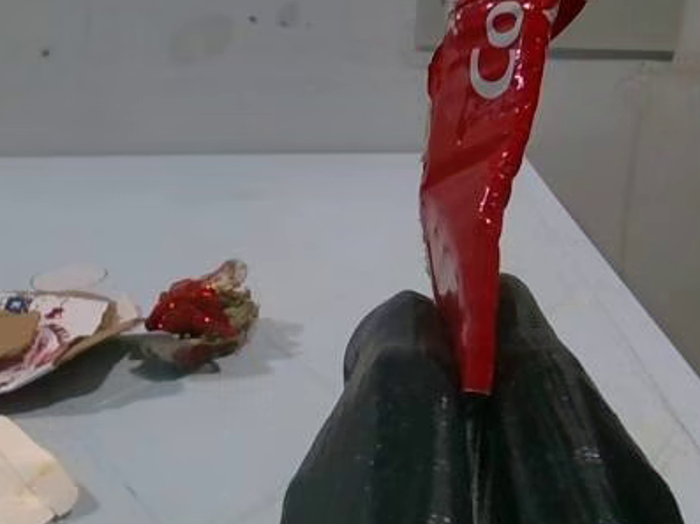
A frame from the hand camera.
The point at (27, 378) is how far from the camera? Reply in plain English.
The depth is 33.2 centimetres.
Compare the depth of the point at (536, 397) and the point at (646, 74); which is closer to the camera? Reply in plain English.
Should be the point at (536, 397).
How far back from the lens is the point at (519, 327)? Reply in plain English.
Looks like 8.0 centimetres.
depth from camera for the point at (193, 117)
Reply in plain English.
It's 87.9 centimetres away.
What is the true 3D distance from the point at (89, 7) to the point at (519, 327)? Reply in plain English.
Around 89.5 centimetres, point to point.
Could you estimate how far the point at (89, 7) is from the camera? Reply in plain English.
Depth: 85.7 centimetres.
